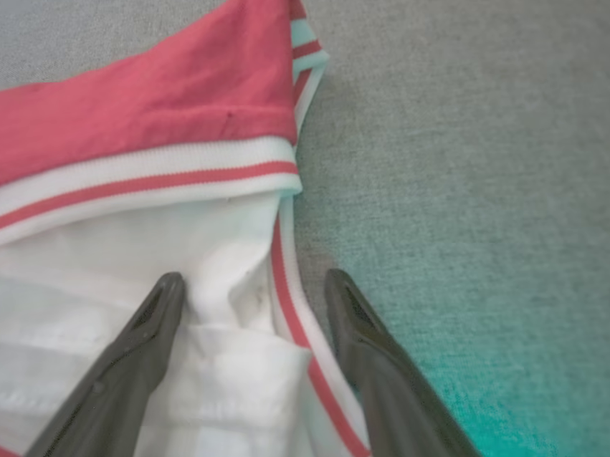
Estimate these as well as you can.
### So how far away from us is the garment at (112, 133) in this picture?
3.8 in

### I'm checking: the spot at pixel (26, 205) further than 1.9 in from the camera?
Yep

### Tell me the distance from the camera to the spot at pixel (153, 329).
3.1 in

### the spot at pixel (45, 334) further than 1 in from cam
Yep

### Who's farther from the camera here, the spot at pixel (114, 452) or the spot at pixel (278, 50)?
The spot at pixel (278, 50)

